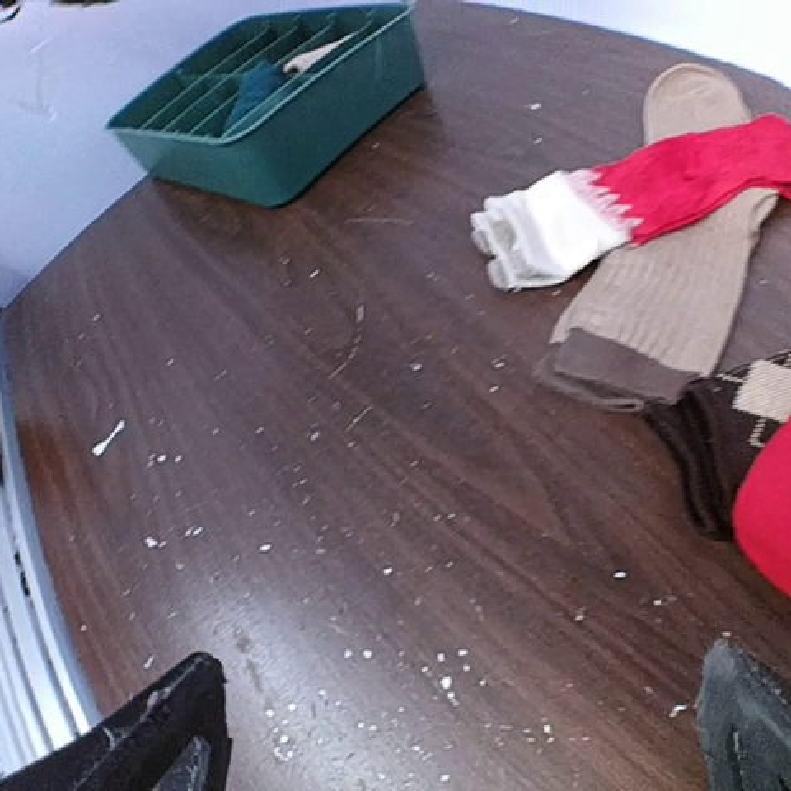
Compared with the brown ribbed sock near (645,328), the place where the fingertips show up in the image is lower.
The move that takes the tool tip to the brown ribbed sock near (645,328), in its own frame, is 3.8 inches right, 0.2 inches up and 8.2 inches forward.
